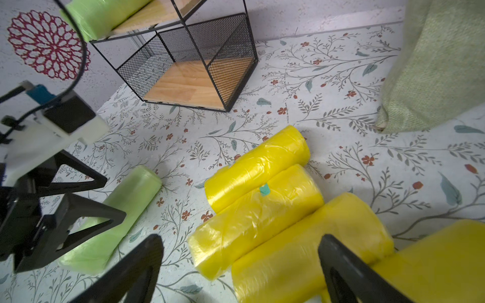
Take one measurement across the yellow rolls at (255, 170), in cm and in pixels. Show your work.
Real span ≈ 13.4 cm
Edges: (208, 201), (304, 140)
Span in the image = √((304 - 208)² + (201 - 140)²) = 114 px
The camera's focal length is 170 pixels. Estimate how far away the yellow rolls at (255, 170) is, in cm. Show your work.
Depth = focal length × real span / span in the image = 170 × 13.4 / 114 = 20.0 cm
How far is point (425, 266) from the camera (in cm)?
12.1
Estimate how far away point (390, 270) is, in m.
0.126
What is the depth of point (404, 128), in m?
0.207
